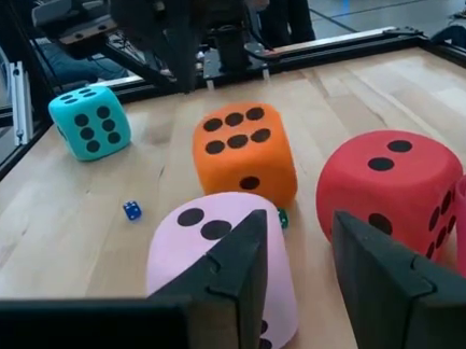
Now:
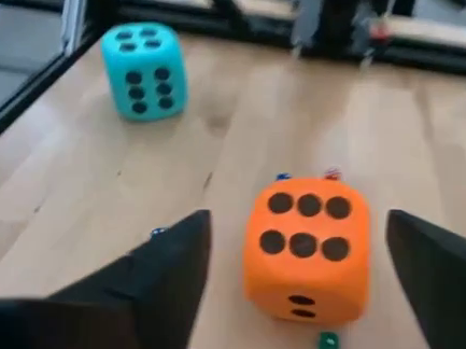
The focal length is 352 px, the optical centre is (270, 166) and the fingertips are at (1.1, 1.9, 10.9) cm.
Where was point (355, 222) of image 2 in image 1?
[270, 118]
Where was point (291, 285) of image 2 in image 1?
[235, 164]
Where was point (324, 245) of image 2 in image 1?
[252, 136]
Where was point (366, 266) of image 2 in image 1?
[287, 143]
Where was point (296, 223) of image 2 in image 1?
[229, 132]
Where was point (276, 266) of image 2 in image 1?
[221, 159]
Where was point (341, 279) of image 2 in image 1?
[271, 151]
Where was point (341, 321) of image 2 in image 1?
[286, 197]
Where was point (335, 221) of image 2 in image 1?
[255, 121]
